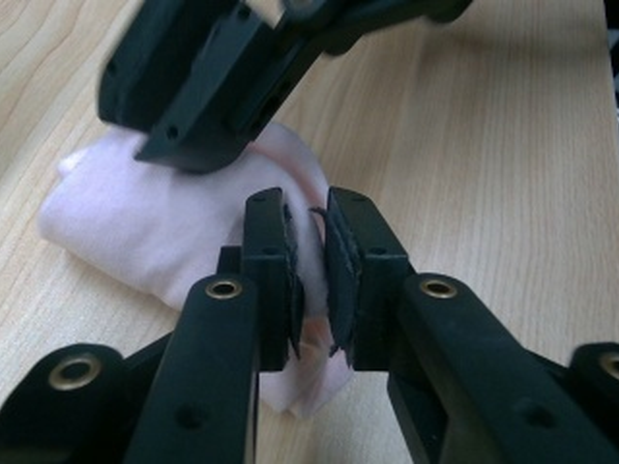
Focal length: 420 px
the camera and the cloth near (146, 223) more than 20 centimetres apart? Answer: No.
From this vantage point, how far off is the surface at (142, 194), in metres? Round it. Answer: Depth: 0.10 metres.
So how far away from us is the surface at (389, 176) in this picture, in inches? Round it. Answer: Roughly 6 inches from the viewpoint.
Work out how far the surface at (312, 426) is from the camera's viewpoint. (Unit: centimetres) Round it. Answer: The depth is 11 centimetres.
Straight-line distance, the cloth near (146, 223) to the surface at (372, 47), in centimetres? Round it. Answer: roughly 13 centimetres
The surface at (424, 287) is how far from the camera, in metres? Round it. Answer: Depth: 0.07 metres.
